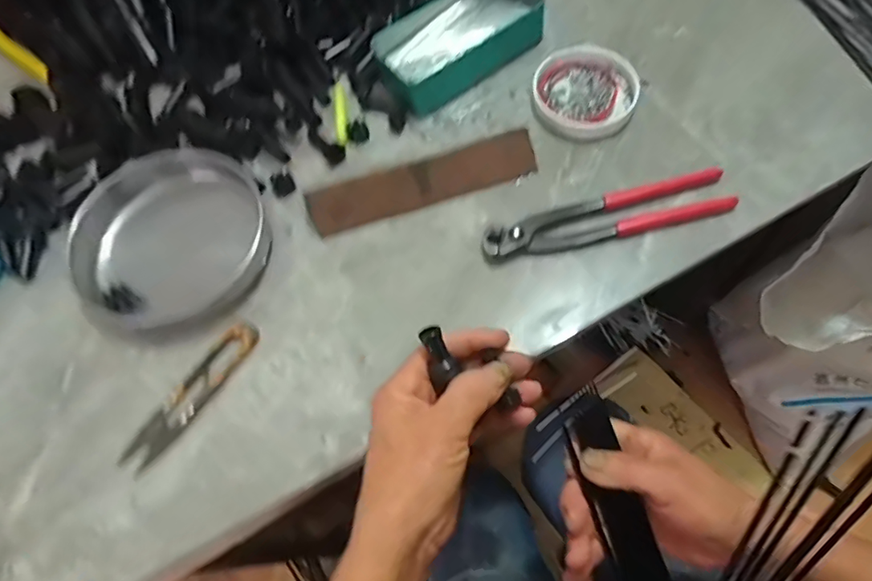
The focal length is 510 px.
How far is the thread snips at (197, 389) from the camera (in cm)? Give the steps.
Opposite edges: (247, 322), (122, 465)
True size ≈ 12.9 cm
Apparent size = √((247 − 122)² + (465 − 322)²) = 190 px
Depth = focal length × true size ÷ apparent size = 510 × 12.9 ÷ 190 = 34.6 cm
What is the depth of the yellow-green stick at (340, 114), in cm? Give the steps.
Opposite edges: (338, 82), (343, 146)
True size ≈ 5.5 cm
Apparent size = √((343 − 338)² + (146 − 82)²) = 64 px
Depth = focal length × true size ÷ apparent size = 510 × 5.5 ÷ 64 = 43.8 cm
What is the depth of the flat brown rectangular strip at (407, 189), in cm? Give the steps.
Opposite edges: (308, 217), (533, 148)
True size ≈ 18.2 cm
Apparent size = √((533 − 308)² + (217 − 148)²) = 235 px
Depth = focal length × true size ÷ apparent size = 510 × 18.2 ÷ 235 = 39.5 cm
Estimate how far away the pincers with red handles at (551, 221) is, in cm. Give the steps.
Opposite edges: (484, 258), (735, 197)
True size ≈ 19.8 cm
Apparent size = √((735 − 484)² + (258 − 197)²) = 258 px
Depth = focal length × true size ÷ apparent size = 510 × 19.8 ÷ 258 = 39.1 cm
